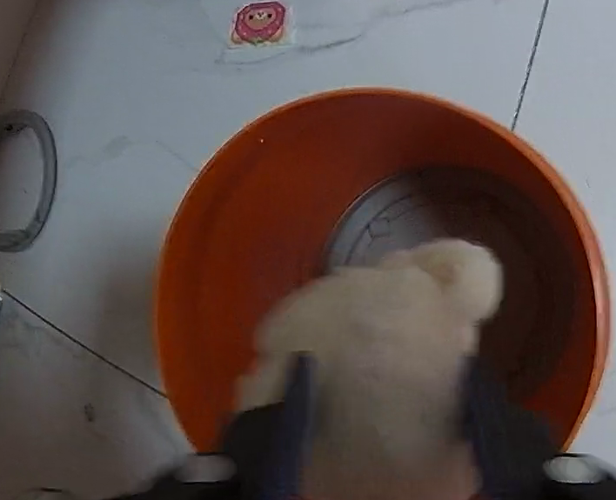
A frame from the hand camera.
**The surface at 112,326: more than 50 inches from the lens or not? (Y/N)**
N

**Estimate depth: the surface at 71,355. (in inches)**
~26.3 inches

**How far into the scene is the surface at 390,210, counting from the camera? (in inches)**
~19.5 inches

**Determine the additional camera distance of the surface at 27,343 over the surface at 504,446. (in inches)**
~24.6 inches

